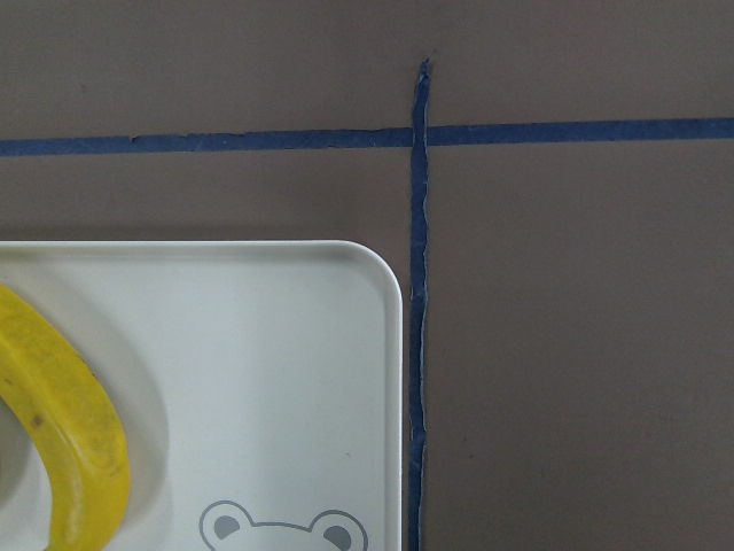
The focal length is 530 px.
The depth of the point at [281, 449] is 0.312 m.
The direct distance between the point at [680, 83] and the point at [536, 315] works out to 0.135 m.
The photo places the point at [536, 315] at a depth of 0.284 m.
The distance from the camera to the point at [680, 83] is 0.263 m.
In camera coordinates, the point at [453, 140] has a depth of 0.282 m.
